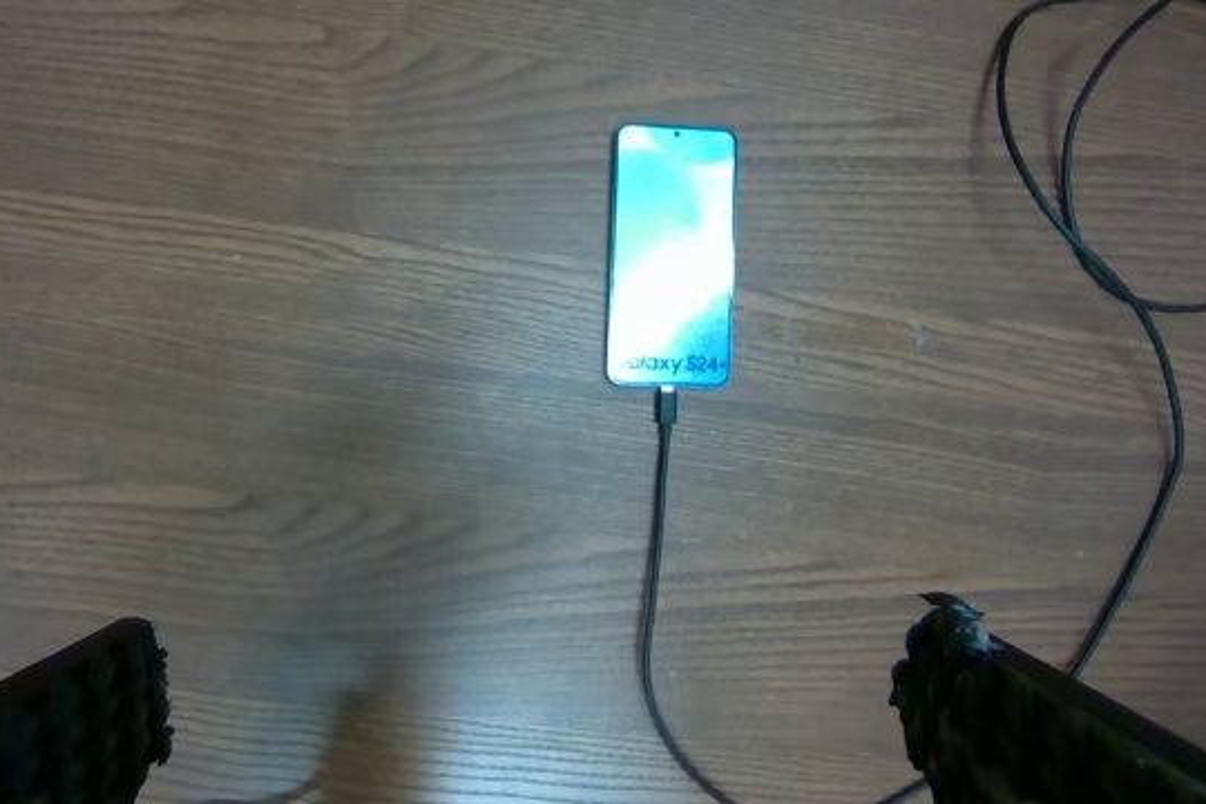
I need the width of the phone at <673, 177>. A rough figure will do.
I'd estimate 3 in.
